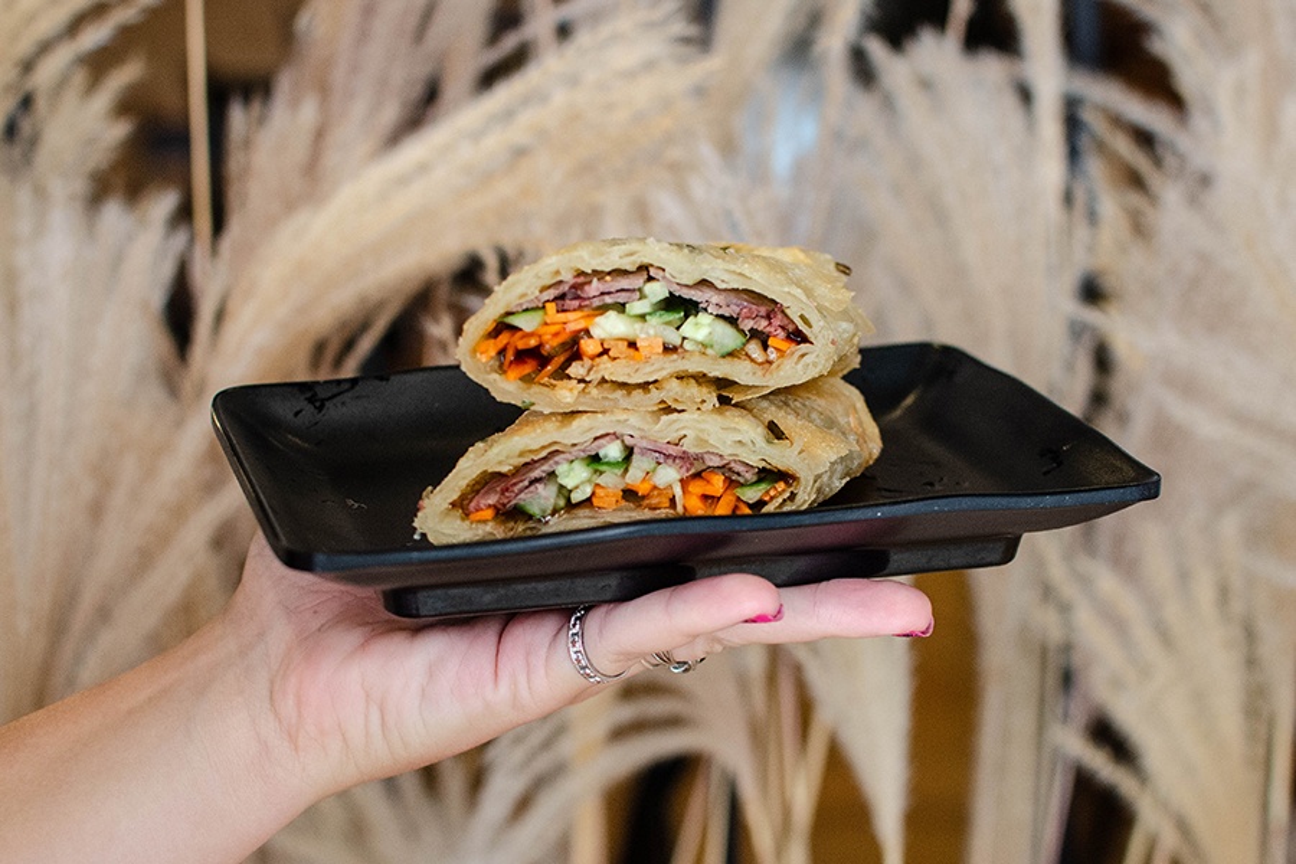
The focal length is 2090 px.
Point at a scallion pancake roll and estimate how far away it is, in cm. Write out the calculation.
Position in the image: (655, 465)
Edges: (422, 500), (876, 431)
Size in the image = sqrt((876 - 422)^2 + (500 - 431)^2) = 459 px
Real size ≈ 11.5 cm
Distance = focal length * real size / size in the image = 2090 * 11.5 / 459 = 52.4 cm
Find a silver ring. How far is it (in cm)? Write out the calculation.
Position in the image: (581, 651)
Edges: (572, 612), (598, 683)
Size in the image = sqrt((598 - 572)^2 + (683 - 612)^2) = 76 px
Real size ≈ 1.8 cm
Distance = focal length * real size / size in the image = 2090 * 1.8 / 76 = 49.5 cm
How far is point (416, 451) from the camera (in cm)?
57.1
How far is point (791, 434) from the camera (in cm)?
53.0
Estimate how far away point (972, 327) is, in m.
0.673
